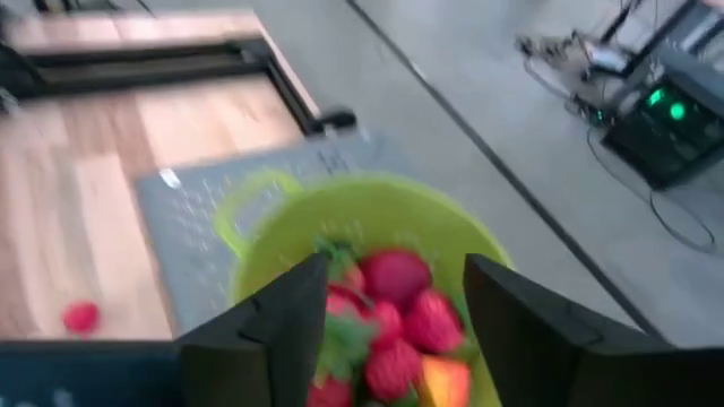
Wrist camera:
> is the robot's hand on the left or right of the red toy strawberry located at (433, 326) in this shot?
left
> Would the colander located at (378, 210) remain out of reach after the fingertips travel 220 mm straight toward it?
no
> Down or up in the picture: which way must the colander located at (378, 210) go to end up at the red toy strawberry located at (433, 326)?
down
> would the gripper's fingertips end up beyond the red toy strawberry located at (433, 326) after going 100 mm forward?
yes
